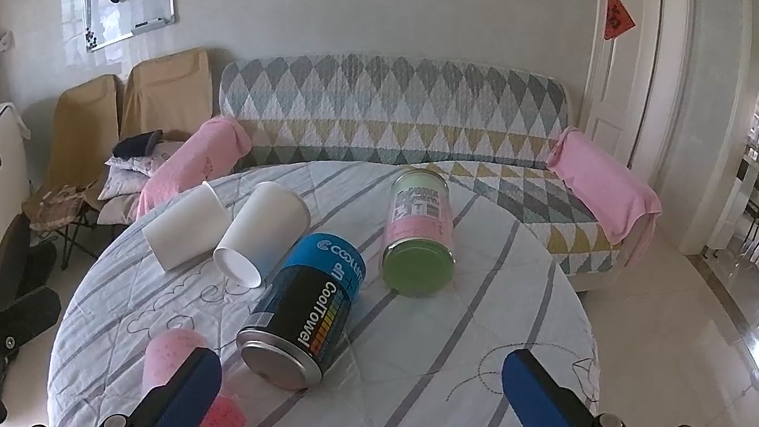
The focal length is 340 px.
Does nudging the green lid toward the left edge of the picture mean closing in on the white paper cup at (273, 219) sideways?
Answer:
yes
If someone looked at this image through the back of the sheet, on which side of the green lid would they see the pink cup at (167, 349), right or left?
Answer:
right
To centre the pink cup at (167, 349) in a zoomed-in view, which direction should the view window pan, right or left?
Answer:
left
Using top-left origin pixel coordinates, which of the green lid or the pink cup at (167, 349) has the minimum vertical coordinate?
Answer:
the green lid
